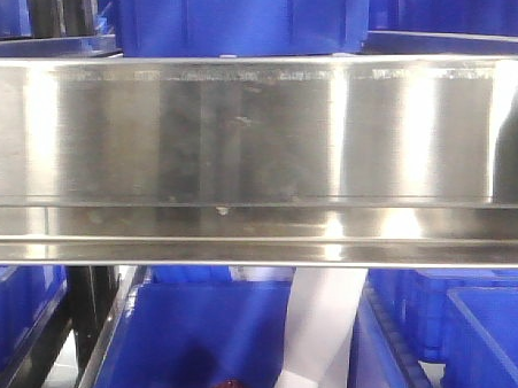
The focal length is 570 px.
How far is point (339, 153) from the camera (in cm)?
25.9
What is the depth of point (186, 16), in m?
0.738
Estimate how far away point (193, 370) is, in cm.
91.5
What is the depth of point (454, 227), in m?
0.300
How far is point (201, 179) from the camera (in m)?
0.267
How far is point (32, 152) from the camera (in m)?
0.264
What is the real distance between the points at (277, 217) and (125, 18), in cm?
52.7
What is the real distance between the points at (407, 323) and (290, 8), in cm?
62.1
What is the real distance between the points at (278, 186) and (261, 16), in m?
0.523
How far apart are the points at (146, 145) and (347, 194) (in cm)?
9.6
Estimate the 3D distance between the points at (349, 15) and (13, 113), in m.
0.580
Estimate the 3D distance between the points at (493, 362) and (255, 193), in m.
0.639
